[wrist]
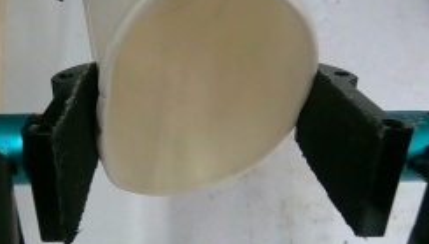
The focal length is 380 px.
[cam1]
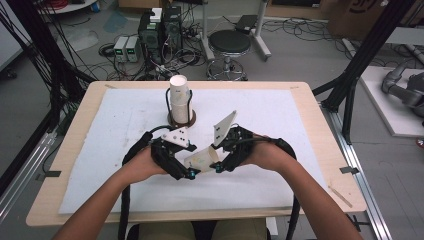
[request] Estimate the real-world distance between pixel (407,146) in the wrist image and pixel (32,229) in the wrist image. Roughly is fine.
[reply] 7 in
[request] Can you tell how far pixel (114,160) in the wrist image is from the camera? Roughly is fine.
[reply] 4 in
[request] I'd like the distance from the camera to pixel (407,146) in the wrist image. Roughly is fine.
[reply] 3 in
